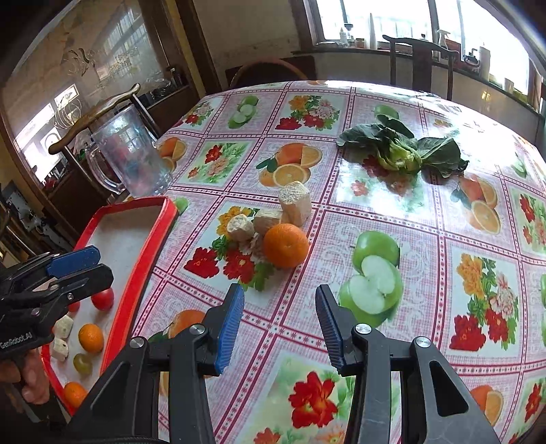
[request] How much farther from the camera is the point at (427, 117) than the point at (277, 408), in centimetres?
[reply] Roughly 13.1 cm.
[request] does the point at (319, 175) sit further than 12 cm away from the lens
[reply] Yes.
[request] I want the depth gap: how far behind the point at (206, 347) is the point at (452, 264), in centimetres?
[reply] Roughly 6.6 cm.
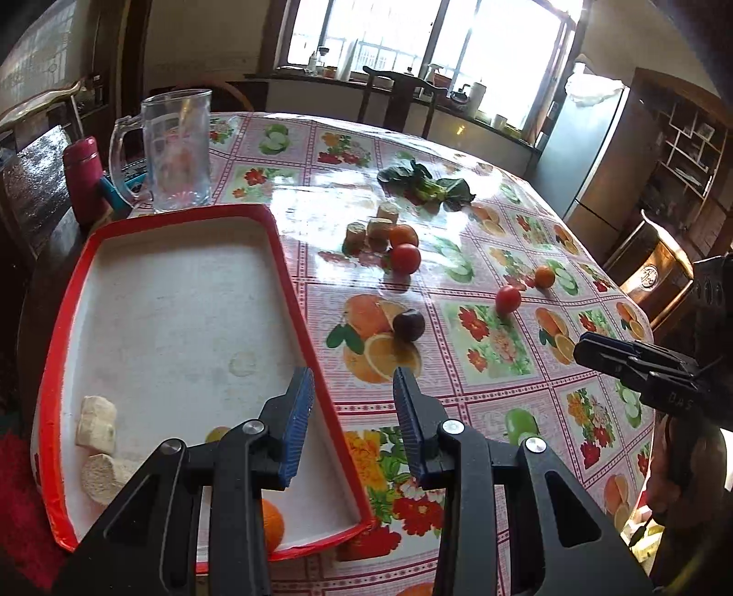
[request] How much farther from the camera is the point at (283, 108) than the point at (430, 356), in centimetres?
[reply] Roughly 107.2 cm.
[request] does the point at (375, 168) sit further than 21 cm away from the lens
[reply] Yes.
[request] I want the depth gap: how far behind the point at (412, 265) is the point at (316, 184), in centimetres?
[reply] Roughly 10.6 cm.
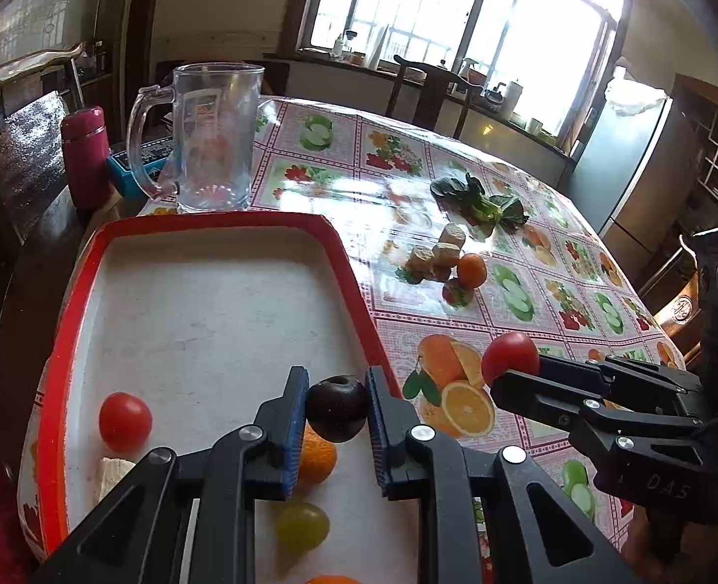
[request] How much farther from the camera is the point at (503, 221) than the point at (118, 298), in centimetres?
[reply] Roughly 25.7 cm.
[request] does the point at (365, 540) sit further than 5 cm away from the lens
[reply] Yes.
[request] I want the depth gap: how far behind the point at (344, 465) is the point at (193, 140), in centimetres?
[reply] Roughly 4.9 cm.
